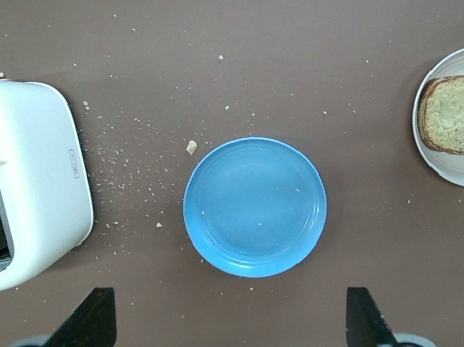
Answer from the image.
What two moves in the plane perpendicular to the gripper's axis would put the TCP in line with the white toaster at 4,137?
left: 9.4 inches; up: 2.1 inches

How far does the hand have to reach forward to get level with the white toaster at 4,137?
roughly 8.9 inches

For the blue plate at 255,196, what's the left/right correction for the gripper?
right: 0.3 inches

How far must the jaws travel forward to reach the level of the blue plate at 255,196?
roughly 15.4 inches

